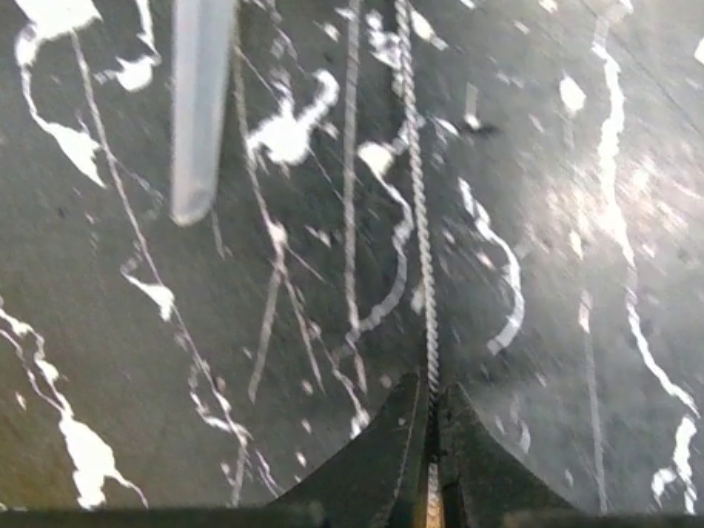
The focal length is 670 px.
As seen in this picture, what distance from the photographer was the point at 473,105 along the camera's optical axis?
0.418 ft

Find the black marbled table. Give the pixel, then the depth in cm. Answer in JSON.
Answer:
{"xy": [664, 165], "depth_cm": 12.7}

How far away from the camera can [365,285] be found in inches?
5.72

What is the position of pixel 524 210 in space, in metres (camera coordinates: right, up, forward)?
(0.036, 0.011, 0.134)

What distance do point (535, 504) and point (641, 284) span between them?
0.078 m

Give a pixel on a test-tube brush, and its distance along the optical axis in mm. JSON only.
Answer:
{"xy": [416, 165], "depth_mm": 134}

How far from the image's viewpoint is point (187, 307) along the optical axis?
15.3 cm

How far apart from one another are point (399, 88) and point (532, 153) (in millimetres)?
29

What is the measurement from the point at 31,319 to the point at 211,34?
0.077 m

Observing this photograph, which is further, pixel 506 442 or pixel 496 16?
pixel 506 442

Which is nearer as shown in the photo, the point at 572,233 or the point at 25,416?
the point at 572,233

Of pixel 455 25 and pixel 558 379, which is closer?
pixel 455 25

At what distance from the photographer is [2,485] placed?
0.592ft

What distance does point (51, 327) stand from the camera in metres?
0.159

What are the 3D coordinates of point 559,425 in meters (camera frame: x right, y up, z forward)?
(0.050, -0.039, 0.154)

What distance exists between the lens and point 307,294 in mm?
148

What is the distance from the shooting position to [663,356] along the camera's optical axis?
144 millimetres

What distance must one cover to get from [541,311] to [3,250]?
11.6 cm

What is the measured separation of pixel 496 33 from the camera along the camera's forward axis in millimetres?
122
